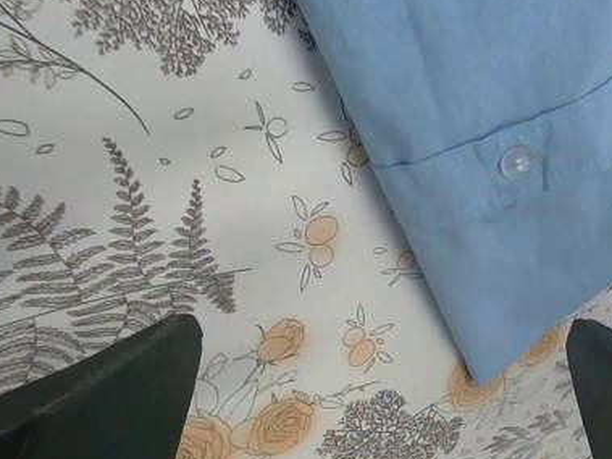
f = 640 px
- Relative to the fingertips, is the button @ (517, 160) or the blue cloth @ (582, 55) nearer?
- the button
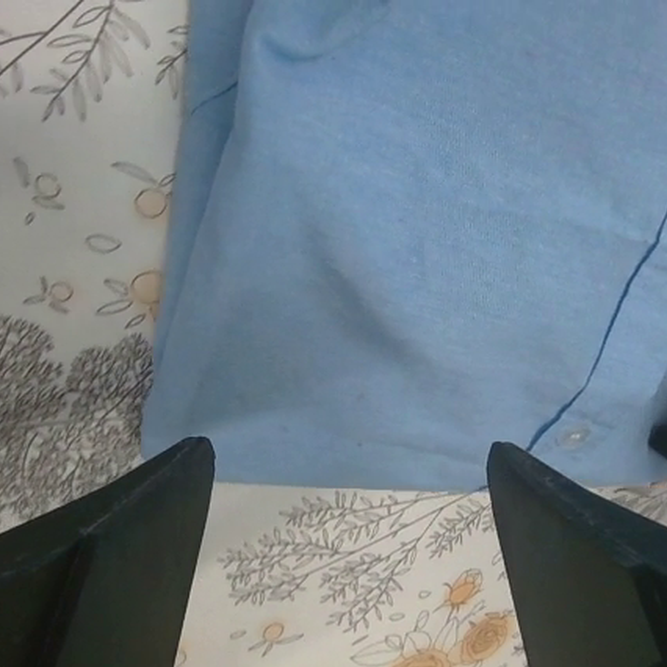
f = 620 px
- Relative to the fingertips, is the blue cloth @ (465, 219) or the button @ (570, 439) nearer?
- the blue cloth
